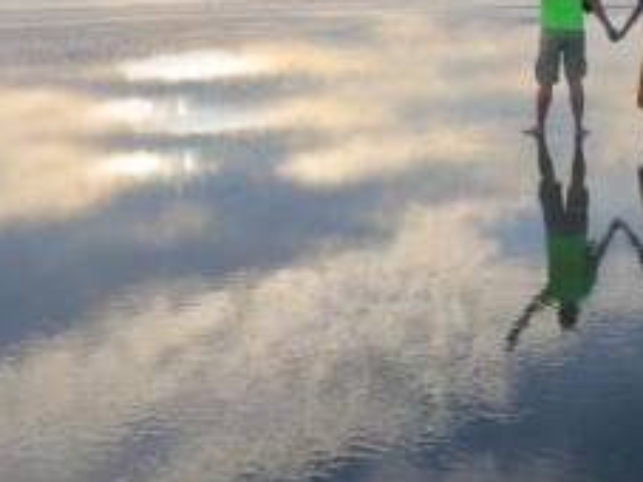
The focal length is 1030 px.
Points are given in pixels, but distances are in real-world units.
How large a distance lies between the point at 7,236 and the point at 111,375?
138 inches

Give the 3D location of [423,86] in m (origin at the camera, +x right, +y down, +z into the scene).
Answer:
(1.73, -2.62, 17.32)

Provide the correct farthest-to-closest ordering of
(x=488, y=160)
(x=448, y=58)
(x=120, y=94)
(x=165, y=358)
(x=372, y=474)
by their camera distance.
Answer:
1. (x=448, y=58)
2. (x=120, y=94)
3. (x=488, y=160)
4. (x=165, y=358)
5. (x=372, y=474)

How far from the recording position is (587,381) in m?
4.85

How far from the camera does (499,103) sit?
15.2 metres

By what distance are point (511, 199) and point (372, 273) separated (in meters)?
2.40

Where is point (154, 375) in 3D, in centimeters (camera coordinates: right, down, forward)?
(-81, 67, 545)

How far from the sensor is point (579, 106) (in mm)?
11998

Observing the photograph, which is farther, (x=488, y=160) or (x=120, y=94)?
(x=120, y=94)

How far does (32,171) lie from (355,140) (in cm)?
349

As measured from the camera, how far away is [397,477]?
4087 mm

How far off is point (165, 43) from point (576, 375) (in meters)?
26.7

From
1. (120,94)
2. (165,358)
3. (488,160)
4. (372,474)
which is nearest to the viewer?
(372,474)

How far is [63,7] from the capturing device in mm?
67512

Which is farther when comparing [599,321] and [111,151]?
[111,151]

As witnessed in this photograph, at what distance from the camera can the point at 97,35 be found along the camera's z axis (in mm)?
35544

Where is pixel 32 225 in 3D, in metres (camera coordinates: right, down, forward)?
(-2.31, -0.14, 8.99)

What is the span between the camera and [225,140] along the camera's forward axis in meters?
12.8

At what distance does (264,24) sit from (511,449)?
121 ft

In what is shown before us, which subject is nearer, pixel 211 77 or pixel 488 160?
pixel 488 160

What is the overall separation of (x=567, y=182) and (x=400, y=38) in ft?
64.7

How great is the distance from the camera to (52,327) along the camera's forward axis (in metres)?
6.33

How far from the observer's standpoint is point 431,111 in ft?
47.2
